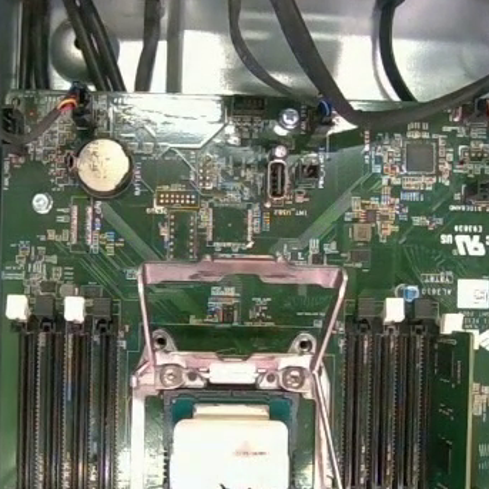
(1) So how far is the green motherboard at (x=238, y=207) from the round silver coin battery at (x=103, y=168)?
Solution: I get 5.4 cm.
(2) How far should the jaws open to grab the round silver coin battery?
Solution: About 2.1 cm.
